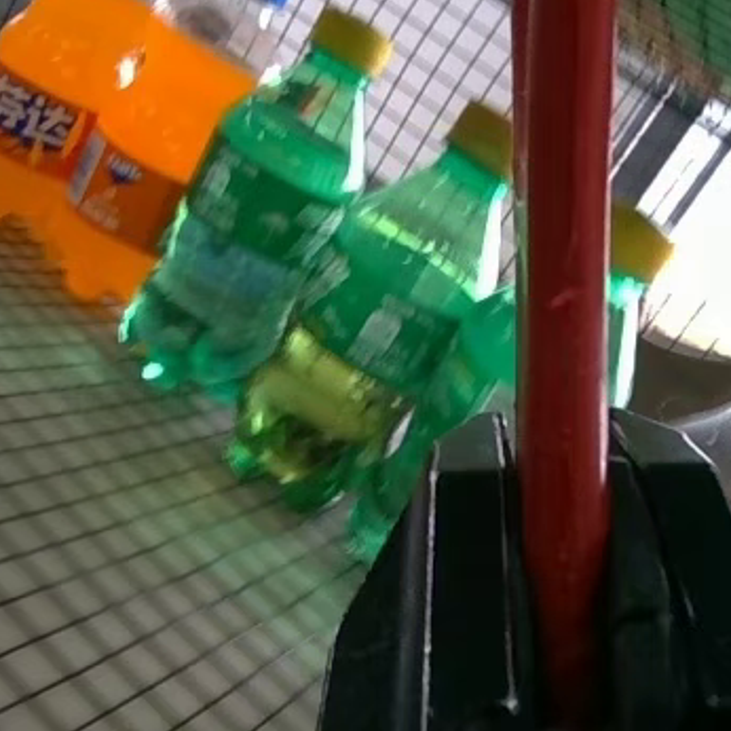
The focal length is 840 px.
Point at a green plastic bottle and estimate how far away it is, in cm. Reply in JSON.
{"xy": [277, 180], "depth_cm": 30.5}
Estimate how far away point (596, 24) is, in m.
0.07
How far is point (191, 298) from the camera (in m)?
0.32
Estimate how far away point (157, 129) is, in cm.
32.9
